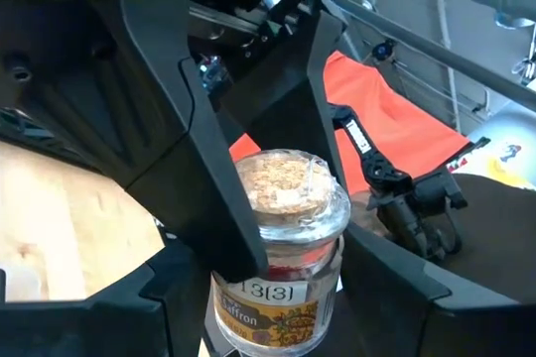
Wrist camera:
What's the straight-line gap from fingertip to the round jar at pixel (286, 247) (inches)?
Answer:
1.2 inches
